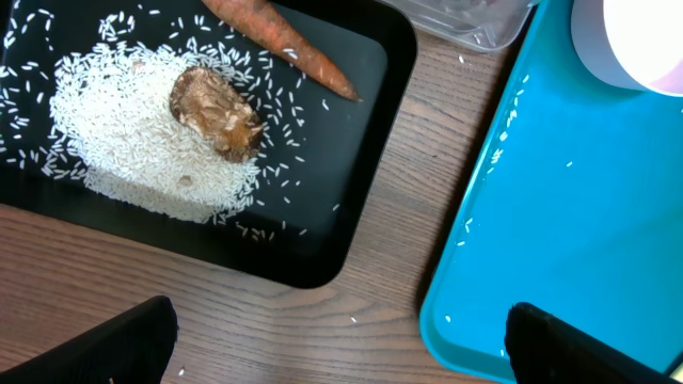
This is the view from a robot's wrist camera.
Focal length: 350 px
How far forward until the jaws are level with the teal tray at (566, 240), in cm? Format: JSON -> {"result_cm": 16.5}
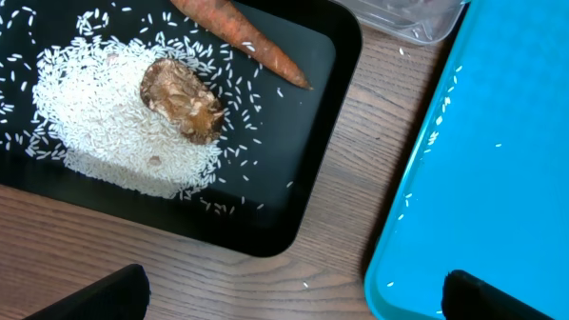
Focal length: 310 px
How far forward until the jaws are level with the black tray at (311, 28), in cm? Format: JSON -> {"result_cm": 19.4}
